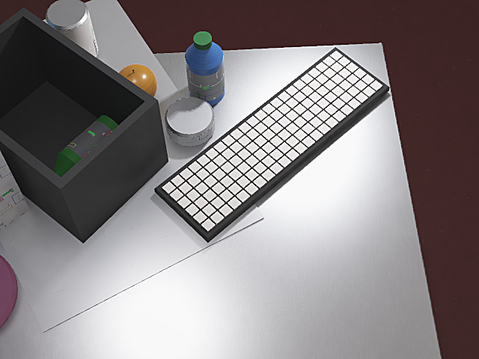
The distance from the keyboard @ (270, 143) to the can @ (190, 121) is 0.14 m.
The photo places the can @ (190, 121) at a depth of 1.31 m.
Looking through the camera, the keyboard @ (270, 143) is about 1.30 m away.
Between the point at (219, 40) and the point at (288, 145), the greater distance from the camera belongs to the point at (219, 40).
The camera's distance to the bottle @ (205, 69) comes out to 1.28 m.
